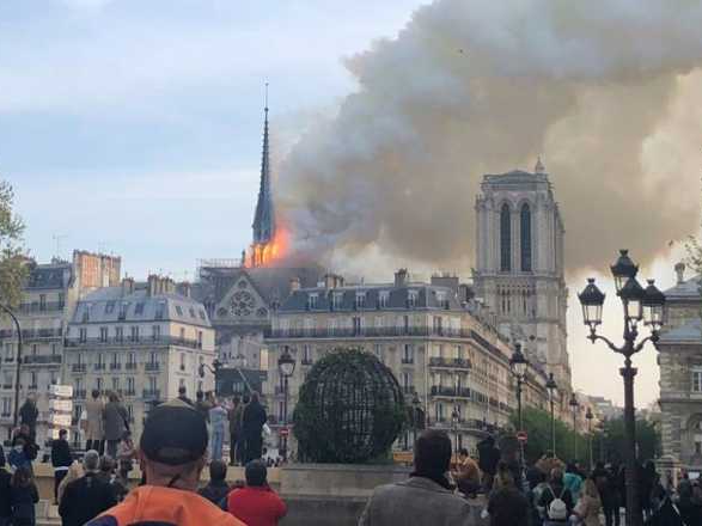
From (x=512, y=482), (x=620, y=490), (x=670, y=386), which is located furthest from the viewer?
(x=670, y=386)

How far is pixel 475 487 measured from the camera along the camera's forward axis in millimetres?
15203

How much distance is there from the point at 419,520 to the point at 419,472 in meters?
0.28

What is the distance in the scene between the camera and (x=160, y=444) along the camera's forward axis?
163 inches

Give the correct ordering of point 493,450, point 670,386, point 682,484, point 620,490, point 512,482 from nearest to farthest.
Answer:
point 512,482
point 682,484
point 493,450
point 620,490
point 670,386

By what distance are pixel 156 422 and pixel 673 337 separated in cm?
7545

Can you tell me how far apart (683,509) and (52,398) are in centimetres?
2109

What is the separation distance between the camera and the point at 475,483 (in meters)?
15.2

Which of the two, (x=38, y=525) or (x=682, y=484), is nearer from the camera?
(x=682, y=484)

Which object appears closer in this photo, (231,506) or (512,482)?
(231,506)

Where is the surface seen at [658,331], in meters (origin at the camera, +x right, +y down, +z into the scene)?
(5.45, 1.22, 23.60)

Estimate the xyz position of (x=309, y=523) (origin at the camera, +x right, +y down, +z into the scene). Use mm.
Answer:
(-692, 4294, 21693)

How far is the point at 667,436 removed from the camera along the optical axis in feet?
251

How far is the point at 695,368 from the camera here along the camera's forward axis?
75.7m

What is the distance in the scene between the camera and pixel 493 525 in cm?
1153

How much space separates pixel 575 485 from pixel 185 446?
19.7 meters

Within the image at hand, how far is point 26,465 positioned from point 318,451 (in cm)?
634

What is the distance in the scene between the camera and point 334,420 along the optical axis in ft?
76.7

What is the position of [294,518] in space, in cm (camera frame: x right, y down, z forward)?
(-94, 424, 2182)

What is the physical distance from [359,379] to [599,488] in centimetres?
506

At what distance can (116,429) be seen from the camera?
2462cm

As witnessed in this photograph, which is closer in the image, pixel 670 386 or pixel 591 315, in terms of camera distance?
pixel 591 315

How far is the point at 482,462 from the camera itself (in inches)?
794
